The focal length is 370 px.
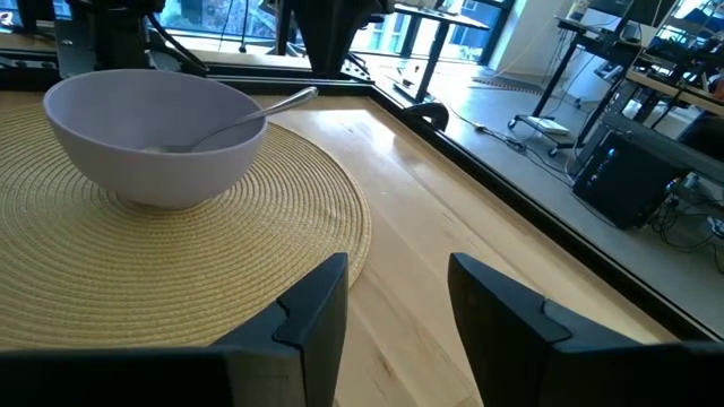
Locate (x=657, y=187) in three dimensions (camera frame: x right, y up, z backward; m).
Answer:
(1.864, 0.112, -2.345)

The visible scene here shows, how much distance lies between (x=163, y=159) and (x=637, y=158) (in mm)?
2952

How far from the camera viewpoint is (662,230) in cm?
258.7

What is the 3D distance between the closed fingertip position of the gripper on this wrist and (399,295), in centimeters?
19.3

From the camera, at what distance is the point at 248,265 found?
10.87 inches

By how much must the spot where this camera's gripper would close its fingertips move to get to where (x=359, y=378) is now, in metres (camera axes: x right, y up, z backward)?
(-0.016, -0.090, -0.119)

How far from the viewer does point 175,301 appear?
0.24 metres

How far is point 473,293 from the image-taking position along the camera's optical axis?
86 millimetres

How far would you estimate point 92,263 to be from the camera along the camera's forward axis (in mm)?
242

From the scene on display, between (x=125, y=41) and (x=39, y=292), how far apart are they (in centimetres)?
32.3

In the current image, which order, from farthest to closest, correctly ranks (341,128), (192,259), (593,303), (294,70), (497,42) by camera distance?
(497,42), (294,70), (341,128), (593,303), (192,259)

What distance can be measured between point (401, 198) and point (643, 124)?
9.643 feet

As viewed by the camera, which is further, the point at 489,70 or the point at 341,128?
the point at 489,70

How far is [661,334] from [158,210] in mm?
461

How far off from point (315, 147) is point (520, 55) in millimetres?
5355

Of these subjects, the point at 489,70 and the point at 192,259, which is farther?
the point at 489,70

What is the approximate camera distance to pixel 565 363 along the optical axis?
2.15 inches

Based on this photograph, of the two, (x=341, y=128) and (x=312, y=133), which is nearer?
(x=312, y=133)

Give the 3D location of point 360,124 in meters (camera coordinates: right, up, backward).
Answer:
(-0.012, 0.118, -0.547)

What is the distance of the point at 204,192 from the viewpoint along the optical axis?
0.901ft

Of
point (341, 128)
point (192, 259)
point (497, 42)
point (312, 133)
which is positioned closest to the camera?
point (192, 259)

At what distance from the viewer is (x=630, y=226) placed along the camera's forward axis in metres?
2.50

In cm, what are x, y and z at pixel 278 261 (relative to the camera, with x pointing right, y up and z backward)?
(-7.0, -4.5, -28.7)

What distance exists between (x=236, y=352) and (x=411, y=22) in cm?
475.3

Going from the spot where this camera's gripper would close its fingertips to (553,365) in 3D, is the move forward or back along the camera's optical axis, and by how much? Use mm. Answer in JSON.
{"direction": "back", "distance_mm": 52}

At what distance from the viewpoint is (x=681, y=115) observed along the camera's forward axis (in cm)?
266.0

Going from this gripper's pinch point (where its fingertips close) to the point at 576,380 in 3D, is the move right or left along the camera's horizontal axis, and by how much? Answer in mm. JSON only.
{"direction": "right", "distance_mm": 19}
